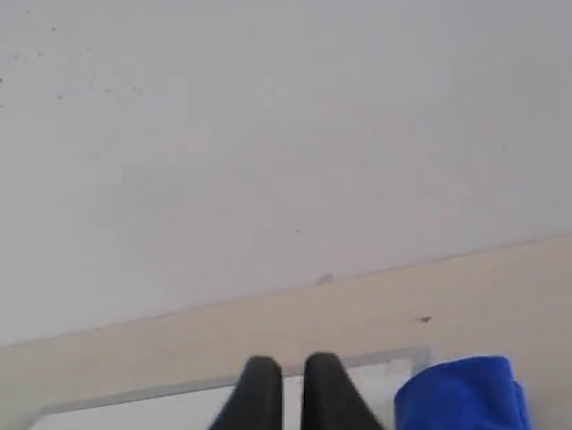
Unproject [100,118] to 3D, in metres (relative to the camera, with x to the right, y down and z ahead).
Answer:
(-0.202, -0.105, 0.742)

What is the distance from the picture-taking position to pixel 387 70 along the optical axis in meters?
0.644

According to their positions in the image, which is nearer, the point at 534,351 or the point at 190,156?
the point at 534,351

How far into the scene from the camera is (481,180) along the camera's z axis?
26.20 inches

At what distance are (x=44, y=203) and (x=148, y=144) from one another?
0.164 meters

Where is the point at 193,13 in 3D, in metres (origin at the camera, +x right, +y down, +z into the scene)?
(-0.090, -0.198, 0.667)

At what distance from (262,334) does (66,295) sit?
30.3 centimetres

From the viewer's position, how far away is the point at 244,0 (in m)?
0.650

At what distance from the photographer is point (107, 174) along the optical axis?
76.9cm

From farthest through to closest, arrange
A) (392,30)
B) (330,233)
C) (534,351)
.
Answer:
(330,233) → (392,30) → (534,351)

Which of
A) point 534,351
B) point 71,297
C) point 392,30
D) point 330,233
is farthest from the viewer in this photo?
point 71,297

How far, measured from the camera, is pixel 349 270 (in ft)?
2.436

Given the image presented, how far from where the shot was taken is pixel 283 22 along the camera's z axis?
64.9cm

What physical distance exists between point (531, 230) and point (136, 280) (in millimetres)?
456

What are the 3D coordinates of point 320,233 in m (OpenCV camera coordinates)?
(0.038, 0.020, 0.733)

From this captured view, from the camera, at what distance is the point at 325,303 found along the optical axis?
71.0 cm

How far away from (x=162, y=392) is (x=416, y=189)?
0.322 metres

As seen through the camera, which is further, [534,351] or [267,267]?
[267,267]

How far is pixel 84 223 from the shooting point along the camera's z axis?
805 millimetres

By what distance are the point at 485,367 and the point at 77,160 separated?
0.521 meters

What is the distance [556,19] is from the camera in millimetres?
591

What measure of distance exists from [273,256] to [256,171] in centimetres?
10.2

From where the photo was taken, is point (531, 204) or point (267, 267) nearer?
point (531, 204)
